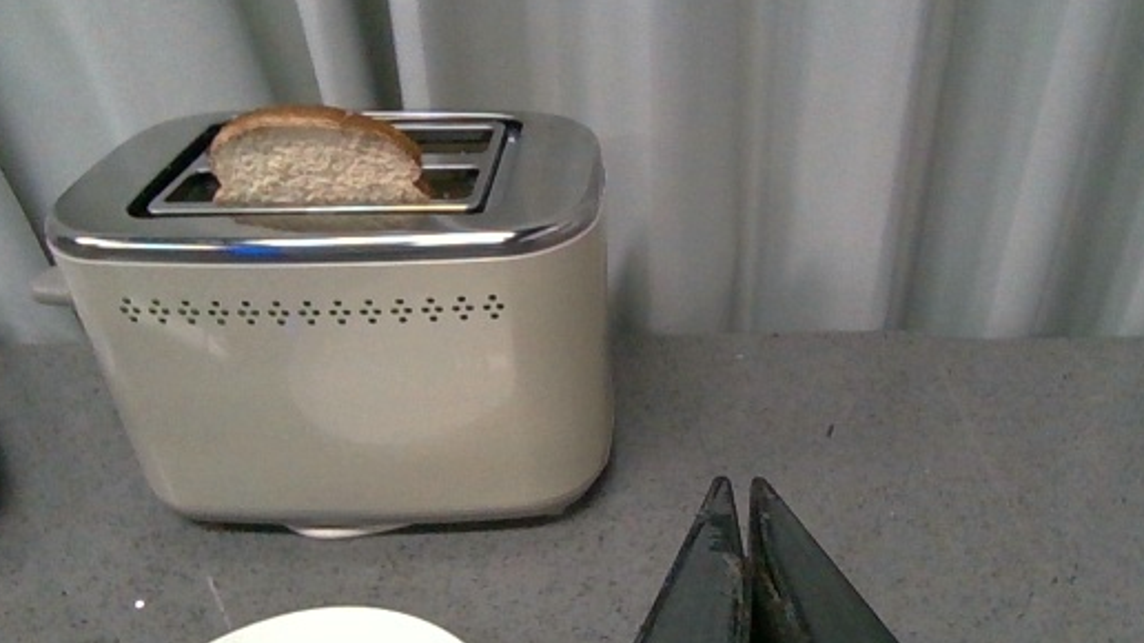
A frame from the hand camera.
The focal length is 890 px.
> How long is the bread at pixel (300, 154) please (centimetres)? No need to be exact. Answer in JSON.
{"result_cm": 9}
